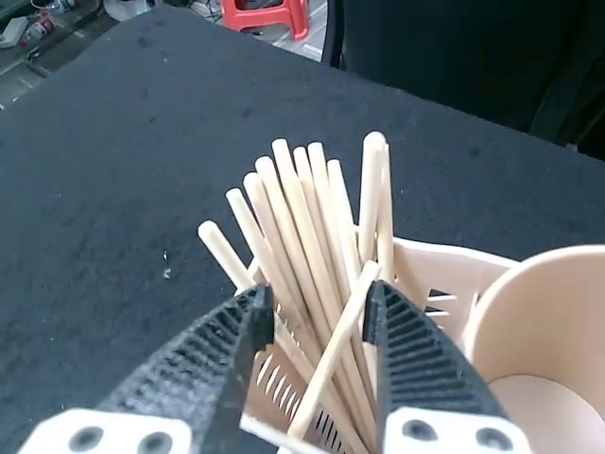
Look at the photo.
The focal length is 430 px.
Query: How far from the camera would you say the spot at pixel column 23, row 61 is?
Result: 1.637 meters
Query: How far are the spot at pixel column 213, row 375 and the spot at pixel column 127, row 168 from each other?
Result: 0.333 meters
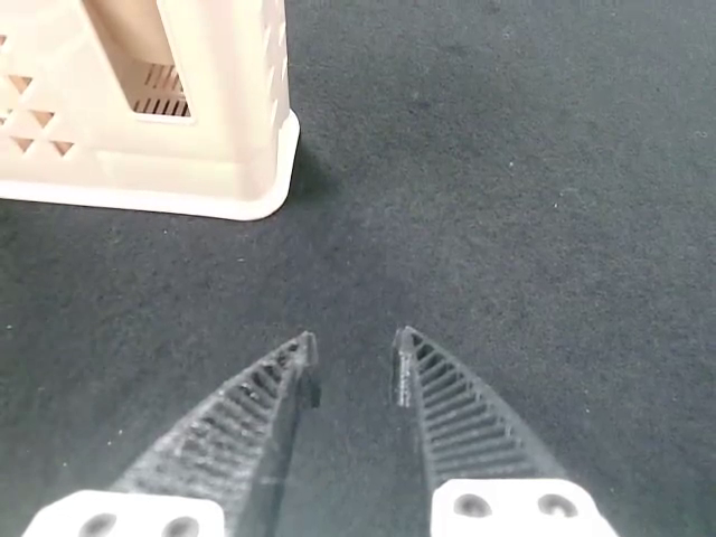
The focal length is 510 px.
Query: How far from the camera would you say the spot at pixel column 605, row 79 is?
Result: 0.261 meters
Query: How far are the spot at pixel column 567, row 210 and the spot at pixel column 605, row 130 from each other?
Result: 0.053 meters
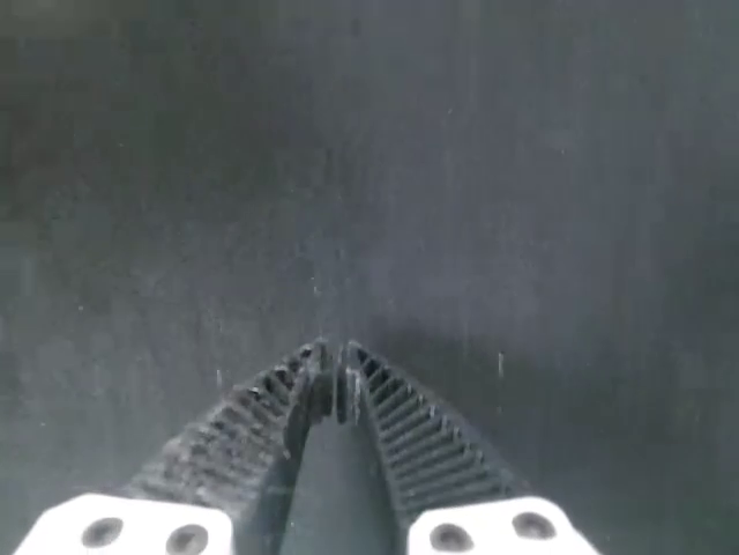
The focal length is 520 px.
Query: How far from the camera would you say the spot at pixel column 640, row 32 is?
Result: 0.153 meters
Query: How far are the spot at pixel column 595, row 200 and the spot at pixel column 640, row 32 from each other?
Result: 0.051 meters
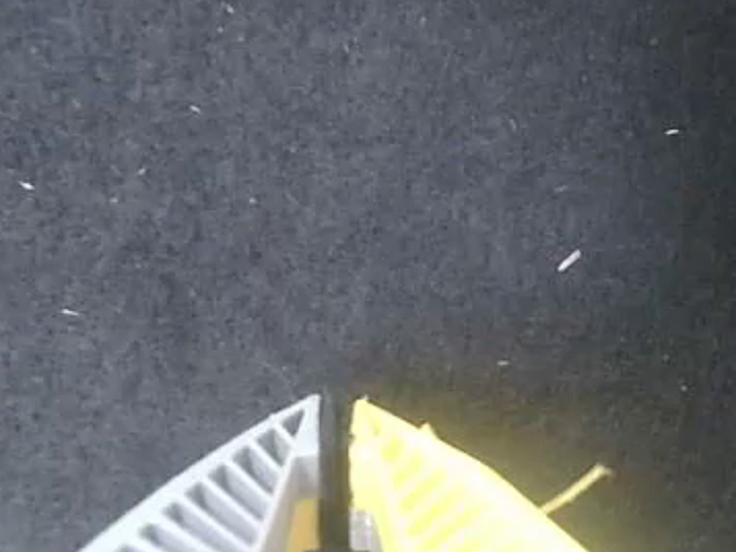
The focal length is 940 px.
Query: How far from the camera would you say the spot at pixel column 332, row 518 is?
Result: 0.133 meters
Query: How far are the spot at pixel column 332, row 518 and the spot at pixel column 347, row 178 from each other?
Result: 0.050 meters
